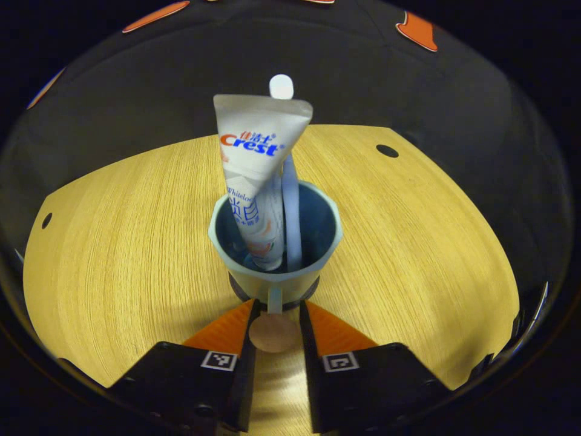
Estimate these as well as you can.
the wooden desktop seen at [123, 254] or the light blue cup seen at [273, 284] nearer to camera light blue cup
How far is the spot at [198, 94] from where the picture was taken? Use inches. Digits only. 10.9
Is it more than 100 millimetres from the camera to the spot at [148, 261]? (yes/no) Yes
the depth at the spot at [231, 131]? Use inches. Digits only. 2.9
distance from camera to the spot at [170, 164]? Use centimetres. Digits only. 32.8
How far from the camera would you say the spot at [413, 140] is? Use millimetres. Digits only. 557
